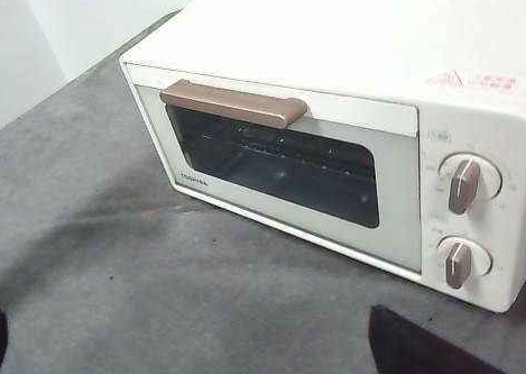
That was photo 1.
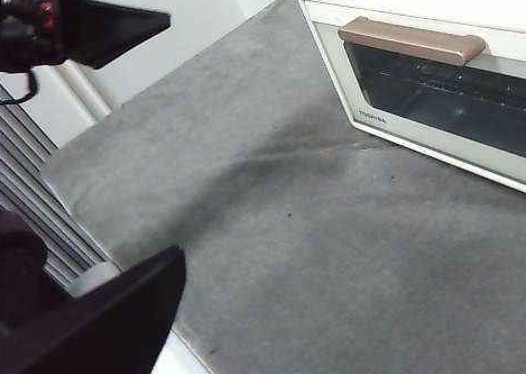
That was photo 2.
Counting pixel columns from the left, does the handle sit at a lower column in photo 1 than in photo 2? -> yes
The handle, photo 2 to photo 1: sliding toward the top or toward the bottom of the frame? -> toward the bottom
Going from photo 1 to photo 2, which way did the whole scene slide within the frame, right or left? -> right
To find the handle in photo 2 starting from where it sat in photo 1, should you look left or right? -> right
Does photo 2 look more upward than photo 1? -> no
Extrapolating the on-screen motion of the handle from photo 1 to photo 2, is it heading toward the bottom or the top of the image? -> the top
